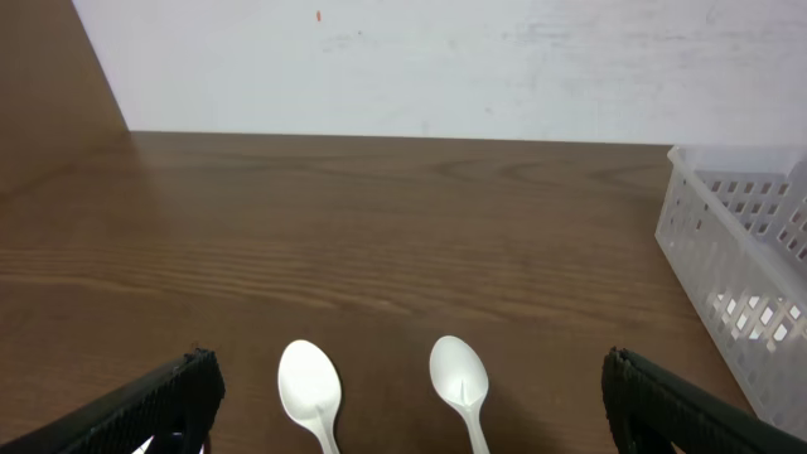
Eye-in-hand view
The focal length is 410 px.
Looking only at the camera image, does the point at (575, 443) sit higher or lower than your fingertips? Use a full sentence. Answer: In the camera image, the point at (575, 443) appears lower than the fingertips.
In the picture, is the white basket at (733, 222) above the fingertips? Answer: Yes.
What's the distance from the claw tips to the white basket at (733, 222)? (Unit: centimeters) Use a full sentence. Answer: The separation between the fingertips and the white basket measures 27.9 cm.
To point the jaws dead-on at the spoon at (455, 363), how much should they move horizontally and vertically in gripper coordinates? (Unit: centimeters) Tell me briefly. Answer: Go 3.4 cm right and 13.5 cm down.
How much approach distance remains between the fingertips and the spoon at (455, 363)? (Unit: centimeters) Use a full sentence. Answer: Along where the gripper points, the separation between its tips and the spoon at (455, 363) is 14.0 cm.
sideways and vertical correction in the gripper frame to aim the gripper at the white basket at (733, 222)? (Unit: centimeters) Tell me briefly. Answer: Move the gripper 21.6 cm right and 4.3 cm down.
